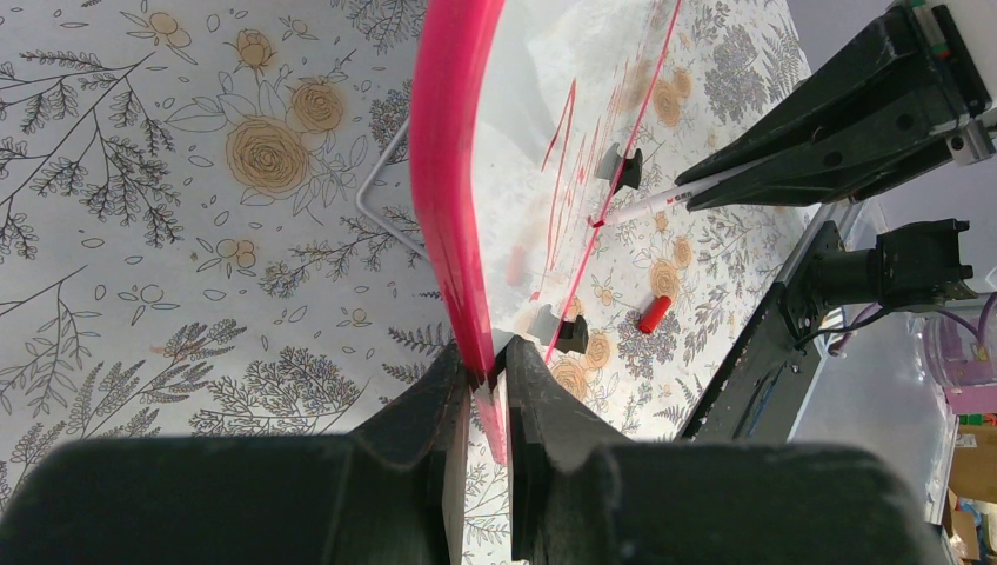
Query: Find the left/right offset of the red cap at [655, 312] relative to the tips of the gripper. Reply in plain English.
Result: 0.130 meters to the right to line up with the red cap at [655, 312].
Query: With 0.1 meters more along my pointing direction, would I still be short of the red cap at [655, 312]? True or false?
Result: True
